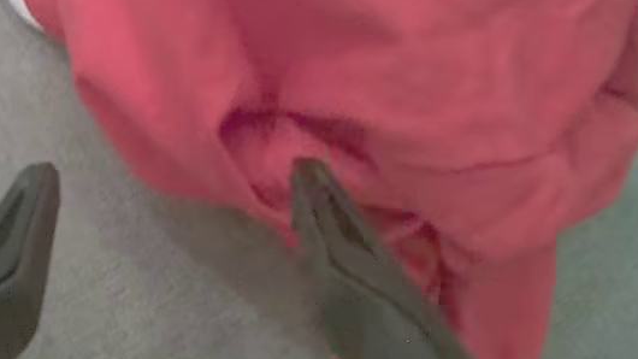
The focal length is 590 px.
Question: Compute the depth of the spot at pixel (x=401, y=177) in camera coordinates. In meters, please. A rough figure will do. Use a full sentence.
Answer: Judging by eye, the spot at pixel (x=401, y=177) is 0.11 meters from the camera.

Question: Compute the depth of the spot at pixel (x=566, y=301) in camera coordinates. In meters, please. A rough figure will do. Use a full sentence.
Answer: Along the camera's viewing axis, the spot at pixel (x=566, y=301) is 0.21 meters out.

Question: I'd like to know which is nearer the camera: the spot at pixel (x=74, y=347) or the spot at pixel (x=244, y=292). Use a full sentence.
Answer: From the camera's viewpoint, the closer of the spot at pixel (x=74, y=347) and the spot at pixel (x=244, y=292) is the spot at pixel (x=74, y=347).

Question: Which is the more distant of the spot at pixel (x=89, y=78) and the spot at pixel (x=465, y=304)? Use a full sentence.
Answer: Between the spot at pixel (x=89, y=78) and the spot at pixel (x=465, y=304), the object deeper in the scene is the spot at pixel (x=465, y=304).

Question: 0.08 meters: is the spot at pixel (x=536, y=133) farther than that from the camera?
Answer: Yes

